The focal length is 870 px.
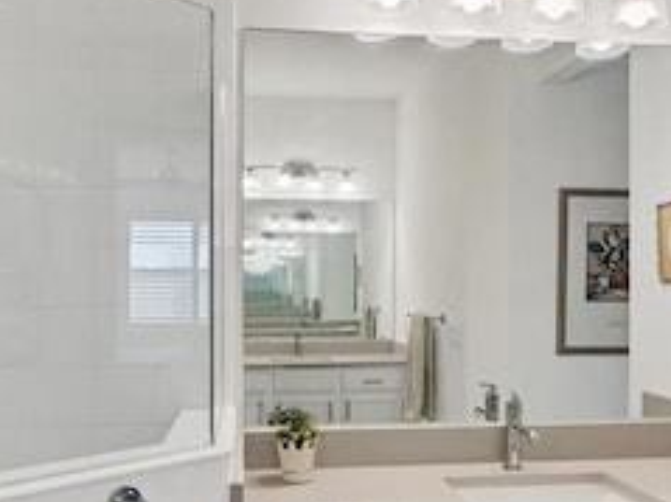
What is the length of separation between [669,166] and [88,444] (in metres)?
1.80

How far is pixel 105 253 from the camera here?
1721 mm

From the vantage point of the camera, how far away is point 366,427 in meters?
2.37

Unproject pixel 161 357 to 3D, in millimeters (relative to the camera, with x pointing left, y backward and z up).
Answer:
(364, -1807, -225)

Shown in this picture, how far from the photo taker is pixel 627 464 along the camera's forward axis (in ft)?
7.82

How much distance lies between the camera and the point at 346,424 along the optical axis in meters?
2.38

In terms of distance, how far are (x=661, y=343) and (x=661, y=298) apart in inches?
5.1

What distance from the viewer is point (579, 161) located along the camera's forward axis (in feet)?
8.39

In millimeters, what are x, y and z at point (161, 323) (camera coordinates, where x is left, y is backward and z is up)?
(365, -1815, -155)

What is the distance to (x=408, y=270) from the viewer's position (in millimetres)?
2539

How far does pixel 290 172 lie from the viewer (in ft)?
8.02

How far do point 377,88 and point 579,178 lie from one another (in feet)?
2.13

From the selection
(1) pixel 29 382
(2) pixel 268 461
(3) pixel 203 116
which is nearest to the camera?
(1) pixel 29 382

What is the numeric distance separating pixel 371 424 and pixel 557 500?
53 centimetres

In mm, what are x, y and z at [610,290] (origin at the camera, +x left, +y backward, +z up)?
(-803, -2543, -118)

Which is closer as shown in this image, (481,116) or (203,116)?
(203,116)

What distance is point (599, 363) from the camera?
2509mm

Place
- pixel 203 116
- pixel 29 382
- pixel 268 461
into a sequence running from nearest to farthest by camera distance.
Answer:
pixel 29 382 → pixel 203 116 → pixel 268 461

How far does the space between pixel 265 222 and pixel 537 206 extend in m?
0.80

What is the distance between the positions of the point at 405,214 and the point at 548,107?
518 millimetres

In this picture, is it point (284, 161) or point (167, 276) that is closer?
point (167, 276)

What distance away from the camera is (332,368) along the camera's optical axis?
2.43m
